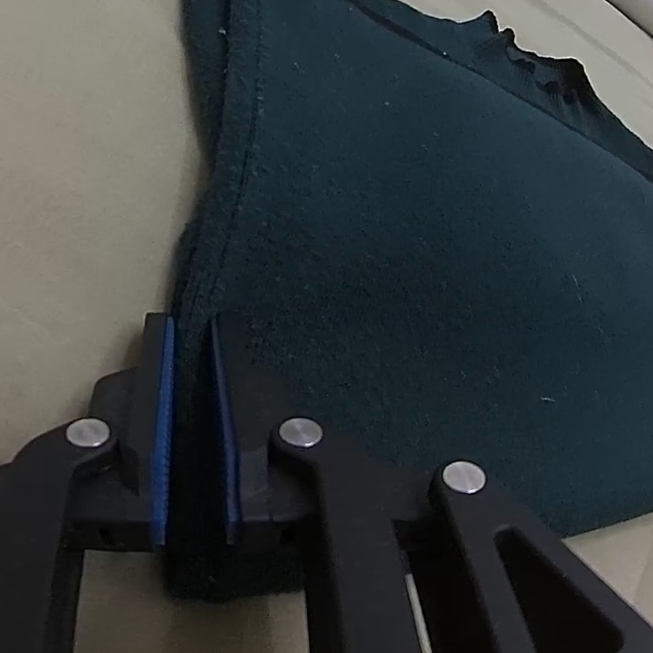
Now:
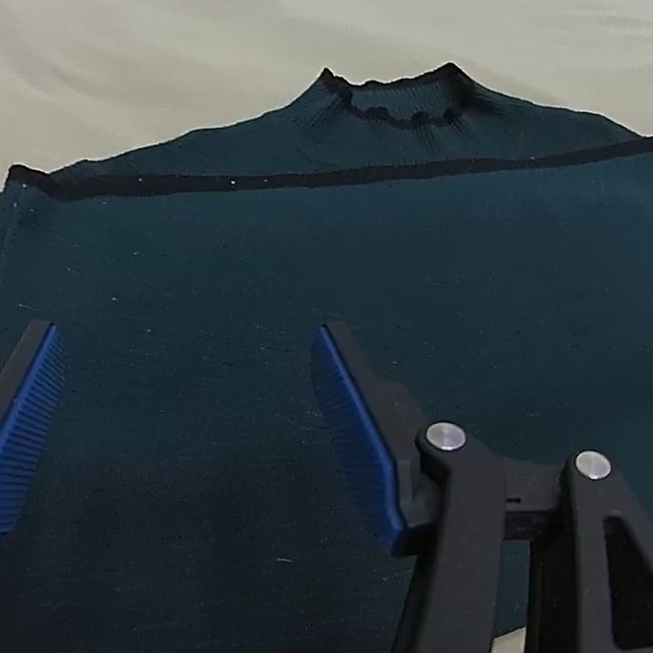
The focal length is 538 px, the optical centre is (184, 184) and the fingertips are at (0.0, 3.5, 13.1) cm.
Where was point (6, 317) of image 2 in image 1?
[282, 72]
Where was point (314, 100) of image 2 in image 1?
[480, 30]
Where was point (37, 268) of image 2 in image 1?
[300, 38]
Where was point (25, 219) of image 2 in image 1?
out of view
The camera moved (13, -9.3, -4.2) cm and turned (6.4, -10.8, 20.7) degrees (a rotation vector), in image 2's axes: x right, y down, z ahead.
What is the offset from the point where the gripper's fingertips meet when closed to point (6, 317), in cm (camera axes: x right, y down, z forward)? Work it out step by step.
In image 1: (282, 72)
Lens distortion: significant, but it mostly cancels in the depth
Corrected for the turn = (282, 72) rotated by (-6.4, 10.8, -20.7) degrees = (349, 82)
Parallax in x = 349 - 6 = 343 px
Pixels from centre = 349 - 184 = 165 px
Depth = (focal length * move right - pixels from centre * move ahead) / parallax = (538 * 13 - 165 * (-4.2)) / 343 = (6994 - (-693)) / 343 = 7687 / 343 = 22.4 cm
Right of the camera ~ -7.9 cm
Down from the camera ~ 5.9 cm
Offset = (right, down, depth) - fingertips = (-7.9, 5.9, 22.4) - (0.0, 3.5, 13.1) = (-7.9, 2.4, 9.3) cm
Is that point where the fingertips would close? no
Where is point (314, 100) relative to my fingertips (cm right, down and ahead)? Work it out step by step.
In image 1: (480, 30)
Lens distortion: too large to triangulate
Depth ~ 33.2 cm
Right of the camera ~ 8.3 cm
Down from the camera ~ -5.3 cm
Offset = (right, down, depth) - fingertips = (8.3, -5.3, 33.2) - (0.0, 3.5, 13.1) = (8.3, -8.8, 20.1) cm
Is that point where the fingertips would close? no
